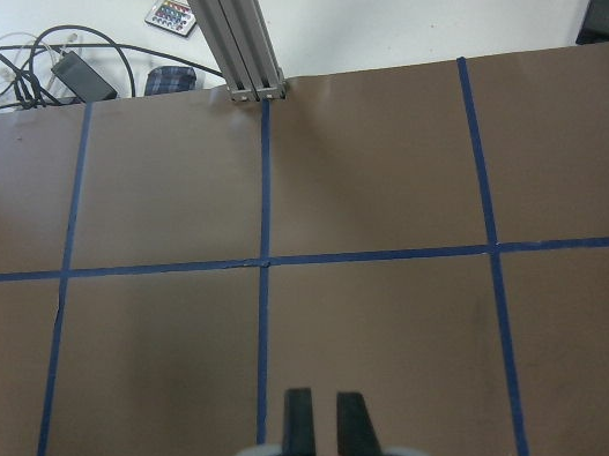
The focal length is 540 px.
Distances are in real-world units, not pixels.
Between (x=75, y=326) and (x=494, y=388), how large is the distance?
450 mm

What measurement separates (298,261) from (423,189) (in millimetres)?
157

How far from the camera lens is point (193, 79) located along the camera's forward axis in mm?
755

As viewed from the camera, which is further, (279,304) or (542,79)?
(542,79)

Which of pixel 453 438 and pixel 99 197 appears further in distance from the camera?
pixel 99 197

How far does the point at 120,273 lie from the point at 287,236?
200 millimetres

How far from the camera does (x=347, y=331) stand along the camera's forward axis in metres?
0.555

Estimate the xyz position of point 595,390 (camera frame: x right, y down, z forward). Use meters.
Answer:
(0.267, 0.150, 0.502)

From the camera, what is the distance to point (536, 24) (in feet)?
2.397

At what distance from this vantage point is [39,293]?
0.623 meters

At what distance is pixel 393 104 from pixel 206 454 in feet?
1.429

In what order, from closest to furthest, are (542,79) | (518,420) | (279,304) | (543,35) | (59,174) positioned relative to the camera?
1. (518,420)
2. (279,304)
3. (542,79)
4. (59,174)
5. (543,35)

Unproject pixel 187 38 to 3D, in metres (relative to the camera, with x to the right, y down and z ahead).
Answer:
(-0.178, -0.289, 0.813)

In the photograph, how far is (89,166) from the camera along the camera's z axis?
0.673 metres

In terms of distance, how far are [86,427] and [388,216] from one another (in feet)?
1.298

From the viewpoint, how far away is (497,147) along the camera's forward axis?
23.55 inches

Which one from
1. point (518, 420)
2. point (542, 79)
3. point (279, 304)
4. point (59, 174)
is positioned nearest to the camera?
point (518, 420)

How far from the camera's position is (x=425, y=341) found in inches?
21.25

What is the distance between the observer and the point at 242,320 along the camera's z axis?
575 millimetres

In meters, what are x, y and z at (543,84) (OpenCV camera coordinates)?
(0.268, -0.161, 0.615)

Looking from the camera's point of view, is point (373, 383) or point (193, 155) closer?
point (373, 383)

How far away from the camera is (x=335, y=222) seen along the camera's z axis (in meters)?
0.597

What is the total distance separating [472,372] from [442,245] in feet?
0.429
